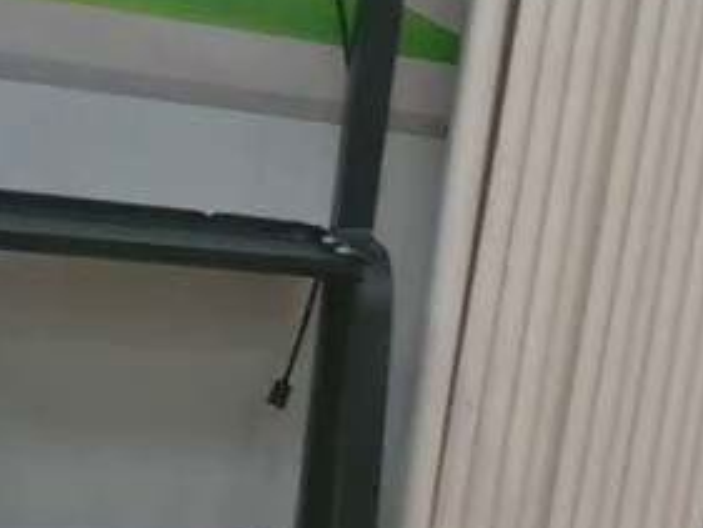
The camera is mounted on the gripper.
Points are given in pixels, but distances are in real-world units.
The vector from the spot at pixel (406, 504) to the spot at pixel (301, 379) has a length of 19.8 centimeters.
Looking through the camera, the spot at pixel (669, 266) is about 104.9 centimeters away.
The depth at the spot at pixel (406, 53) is 111.2 centimeters.
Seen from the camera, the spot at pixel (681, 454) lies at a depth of 109.3 centimeters.
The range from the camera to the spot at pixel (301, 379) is 115.8 centimeters.
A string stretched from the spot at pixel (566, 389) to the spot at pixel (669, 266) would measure 17.6 centimeters.
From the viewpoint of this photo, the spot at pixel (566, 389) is 106.5 centimeters away.
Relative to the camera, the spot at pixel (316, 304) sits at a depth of 108.3 centimeters.
